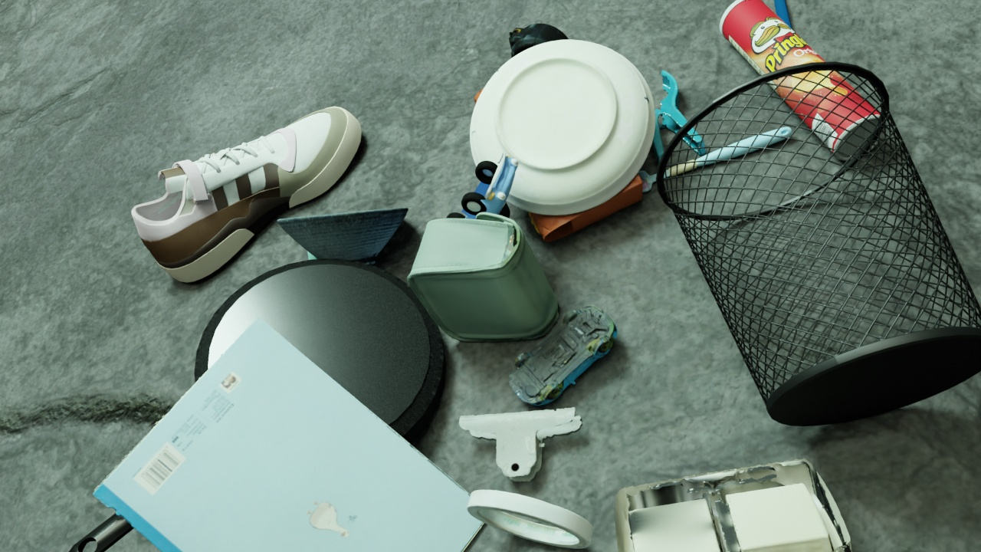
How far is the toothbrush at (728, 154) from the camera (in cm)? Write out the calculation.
Opposite edges: (664, 174), (793, 130)
True span across the line of sight ≈ 13.4 cm
Span in pixels = sqrt((793 - 664)^2 + (174 - 130)^2) = 136 px
Focal length ≈ 700 px
Depth = focal length * true span / span in pixels = 700 * 13.4 / 136 = 69.0 cm
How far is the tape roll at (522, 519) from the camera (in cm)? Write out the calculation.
Opposite edges: (468, 501), (592, 536)
True span across the line of sight ≈ 9.5 cm
Span in pixels = sqrt((592 - 468)^2 + (536 - 501)^2) = 129 px
Depth = focal length * true span / span in pixels = 700 * 9.5 / 129 = 51.6 cm
